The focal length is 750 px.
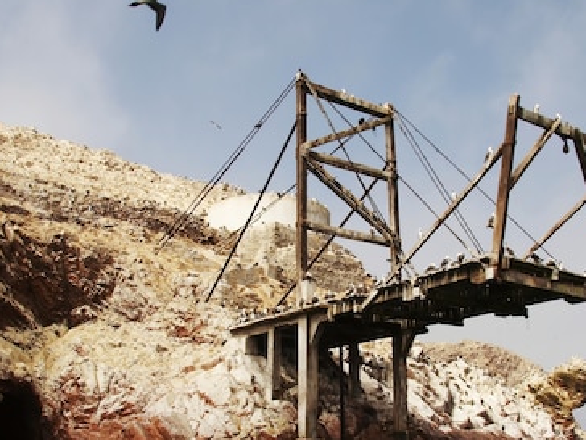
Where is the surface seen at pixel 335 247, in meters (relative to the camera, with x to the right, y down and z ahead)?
(3.30, 2.13, 57.87)

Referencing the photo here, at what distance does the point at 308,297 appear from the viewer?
108 feet

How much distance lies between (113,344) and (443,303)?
47.4 ft

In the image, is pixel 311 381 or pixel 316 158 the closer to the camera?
pixel 311 381

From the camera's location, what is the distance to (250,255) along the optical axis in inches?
2055

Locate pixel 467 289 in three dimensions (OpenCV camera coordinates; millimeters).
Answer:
(5943, 2356, 25322)

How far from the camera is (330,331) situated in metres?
32.8

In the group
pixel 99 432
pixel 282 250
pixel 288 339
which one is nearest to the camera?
pixel 99 432

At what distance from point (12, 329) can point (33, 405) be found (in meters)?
3.50

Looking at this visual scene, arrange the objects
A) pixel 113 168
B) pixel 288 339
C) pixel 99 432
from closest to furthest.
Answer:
pixel 99 432, pixel 288 339, pixel 113 168

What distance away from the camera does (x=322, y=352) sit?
35.9 metres

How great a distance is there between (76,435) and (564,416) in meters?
43.1

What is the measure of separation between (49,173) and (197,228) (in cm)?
1163

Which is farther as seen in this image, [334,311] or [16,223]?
[16,223]

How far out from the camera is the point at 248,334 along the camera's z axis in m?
34.2

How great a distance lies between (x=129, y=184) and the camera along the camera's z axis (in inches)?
2401

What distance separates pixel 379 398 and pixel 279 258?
60.3ft

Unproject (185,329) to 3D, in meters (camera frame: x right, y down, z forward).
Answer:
(-4.99, 5.12, 35.07)

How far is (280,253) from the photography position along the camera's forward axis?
52.0 m

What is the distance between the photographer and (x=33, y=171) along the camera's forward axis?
52.4m

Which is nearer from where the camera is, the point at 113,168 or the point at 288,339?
the point at 288,339

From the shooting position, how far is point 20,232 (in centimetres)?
3469

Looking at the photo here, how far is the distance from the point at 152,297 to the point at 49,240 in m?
5.41
